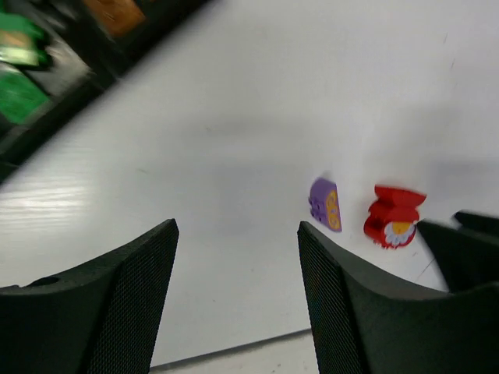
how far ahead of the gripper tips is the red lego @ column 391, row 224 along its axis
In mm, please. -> 138 millimetres ahead.
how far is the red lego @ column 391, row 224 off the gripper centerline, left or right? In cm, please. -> About 19.0 centimetres to the right.
